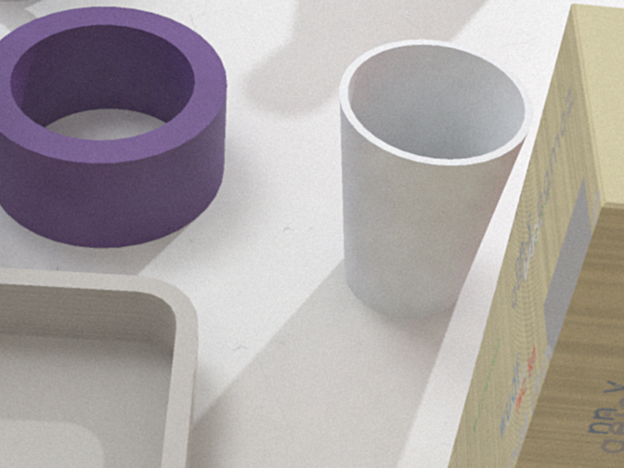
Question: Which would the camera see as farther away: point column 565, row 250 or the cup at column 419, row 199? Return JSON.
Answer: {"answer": "cup at column 419, row 199"}

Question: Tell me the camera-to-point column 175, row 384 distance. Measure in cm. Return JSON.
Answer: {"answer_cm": 44.4}

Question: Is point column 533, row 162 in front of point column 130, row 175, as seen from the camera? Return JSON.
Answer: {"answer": true}

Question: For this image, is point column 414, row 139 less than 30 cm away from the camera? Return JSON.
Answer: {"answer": false}

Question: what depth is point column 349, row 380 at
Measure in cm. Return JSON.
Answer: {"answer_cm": 49.2}

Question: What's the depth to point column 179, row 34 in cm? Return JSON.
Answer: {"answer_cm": 55.8}

